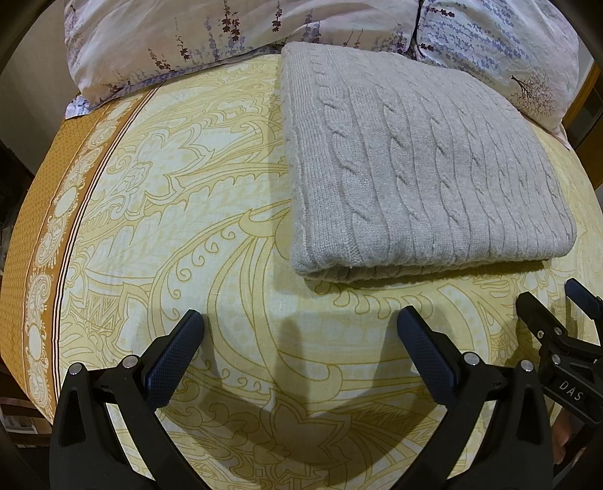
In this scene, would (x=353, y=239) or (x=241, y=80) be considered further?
(x=241, y=80)

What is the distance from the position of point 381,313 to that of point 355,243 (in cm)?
4.2

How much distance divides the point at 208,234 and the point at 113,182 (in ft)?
0.402

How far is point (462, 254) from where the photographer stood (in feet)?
0.290

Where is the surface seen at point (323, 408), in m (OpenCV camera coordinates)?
(0.011, 0.073, 0.085)

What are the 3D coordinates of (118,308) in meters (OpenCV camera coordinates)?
(-0.106, 0.038, 0.103)

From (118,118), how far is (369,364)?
1.140ft

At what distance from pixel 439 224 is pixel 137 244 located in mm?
165

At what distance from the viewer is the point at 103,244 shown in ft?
0.402

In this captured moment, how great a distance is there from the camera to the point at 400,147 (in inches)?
3.94

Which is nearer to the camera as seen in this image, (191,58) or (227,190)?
(227,190)

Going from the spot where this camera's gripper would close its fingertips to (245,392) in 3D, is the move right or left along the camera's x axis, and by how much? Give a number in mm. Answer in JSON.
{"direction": "left", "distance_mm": 24}

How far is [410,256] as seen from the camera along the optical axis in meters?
0.088

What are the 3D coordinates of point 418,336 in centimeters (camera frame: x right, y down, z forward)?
(4.7, 3.6, 7.8)

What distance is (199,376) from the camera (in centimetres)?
9.1

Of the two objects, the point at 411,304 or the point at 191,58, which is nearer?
the point at 411,304

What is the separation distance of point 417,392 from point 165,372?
0.358 feet

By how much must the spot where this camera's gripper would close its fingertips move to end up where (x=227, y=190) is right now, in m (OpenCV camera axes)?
(-0.043, -0.067, 0.003)

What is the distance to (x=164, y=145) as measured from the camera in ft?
0.523

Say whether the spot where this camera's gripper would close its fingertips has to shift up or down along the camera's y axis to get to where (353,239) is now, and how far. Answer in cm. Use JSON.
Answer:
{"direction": "up", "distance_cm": 3.7}

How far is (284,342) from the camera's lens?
0.099 metres

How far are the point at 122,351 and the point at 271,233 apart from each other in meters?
0.111

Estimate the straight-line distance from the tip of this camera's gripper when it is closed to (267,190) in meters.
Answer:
0.068

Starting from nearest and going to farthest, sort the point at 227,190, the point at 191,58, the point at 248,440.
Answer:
the point at 248,440 < the point at 227,190 < the point at 191,58

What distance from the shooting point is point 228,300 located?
0.106 meters

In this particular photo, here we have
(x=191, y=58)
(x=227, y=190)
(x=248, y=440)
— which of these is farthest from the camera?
(x=191, y=58)

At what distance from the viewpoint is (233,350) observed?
0.317ft
